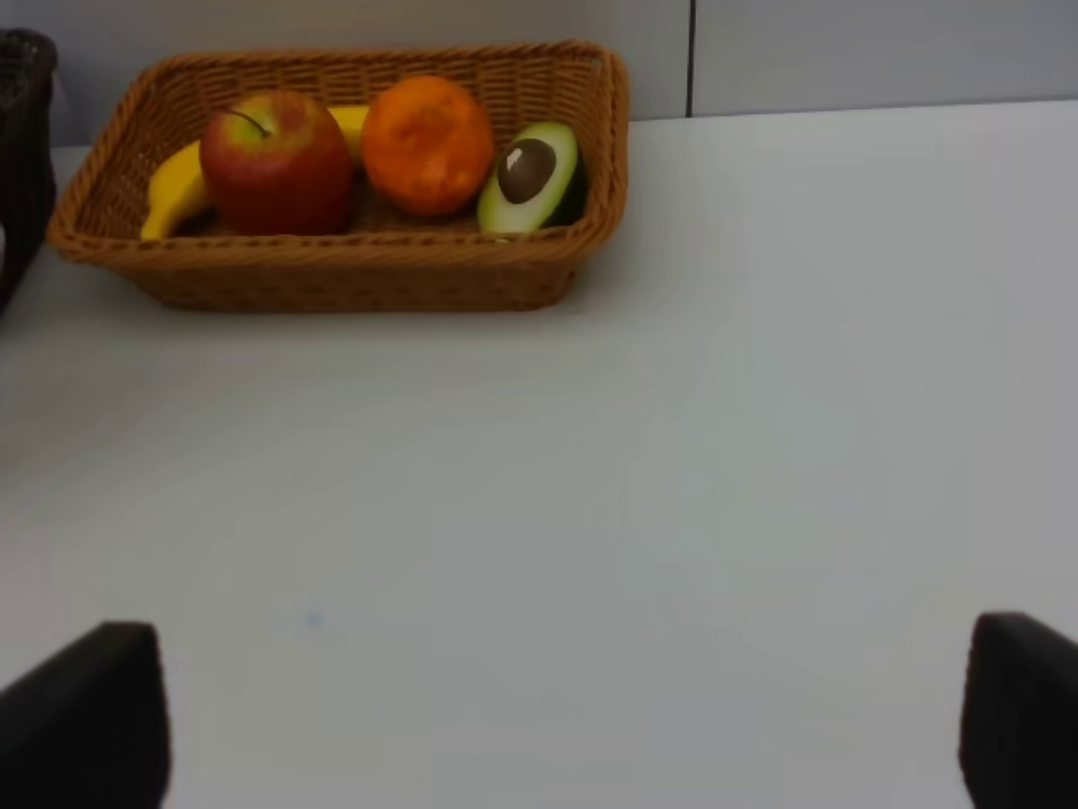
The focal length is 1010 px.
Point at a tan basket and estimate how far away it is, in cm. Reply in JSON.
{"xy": [398, 262], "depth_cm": 49.0}
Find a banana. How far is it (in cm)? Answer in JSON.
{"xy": [177, 186], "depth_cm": 55.8}
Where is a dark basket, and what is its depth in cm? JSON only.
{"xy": [27, 54], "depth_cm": 56.8}
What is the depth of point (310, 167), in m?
0.54
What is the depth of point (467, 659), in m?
0.41
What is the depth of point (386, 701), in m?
0.40
